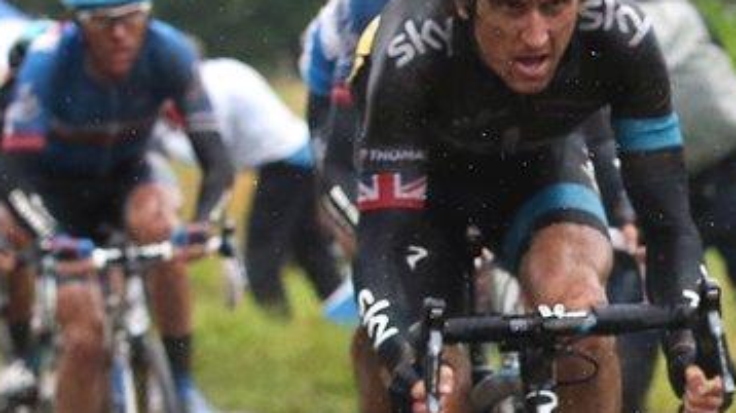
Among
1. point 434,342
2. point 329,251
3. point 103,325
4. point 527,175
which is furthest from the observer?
point 329,251

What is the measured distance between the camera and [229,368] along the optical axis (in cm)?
1249

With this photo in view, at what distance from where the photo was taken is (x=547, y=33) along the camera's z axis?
4.41 m

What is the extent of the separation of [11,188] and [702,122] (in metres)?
2.49

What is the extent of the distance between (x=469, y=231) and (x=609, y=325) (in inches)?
35.6

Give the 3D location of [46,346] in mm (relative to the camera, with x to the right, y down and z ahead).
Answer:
(-1175, 511, 8083)

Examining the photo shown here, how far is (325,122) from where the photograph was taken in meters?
6.25

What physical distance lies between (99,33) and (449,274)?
8.65ft

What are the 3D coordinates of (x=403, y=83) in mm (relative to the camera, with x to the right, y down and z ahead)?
(73, -252, 4543)

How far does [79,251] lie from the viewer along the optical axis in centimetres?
691

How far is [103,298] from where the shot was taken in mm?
7143

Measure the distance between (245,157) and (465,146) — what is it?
23.3 feet

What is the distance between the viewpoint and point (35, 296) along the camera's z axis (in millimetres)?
8767

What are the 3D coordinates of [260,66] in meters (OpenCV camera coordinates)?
(-2.47, -3.20, 50.91)

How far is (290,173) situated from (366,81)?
7.53 metres

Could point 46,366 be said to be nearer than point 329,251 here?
Yes

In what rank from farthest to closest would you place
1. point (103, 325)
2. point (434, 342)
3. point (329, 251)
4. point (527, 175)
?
point (329, 251) > point (103, 325) > point (527, 175) > point (434, 342)

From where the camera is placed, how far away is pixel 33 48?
749 cm

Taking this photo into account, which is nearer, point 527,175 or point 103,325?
point 527,175

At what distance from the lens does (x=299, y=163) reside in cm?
1237

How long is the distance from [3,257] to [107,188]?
450 millimetres

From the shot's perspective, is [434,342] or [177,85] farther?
[177,85]

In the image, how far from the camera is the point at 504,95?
184 inches
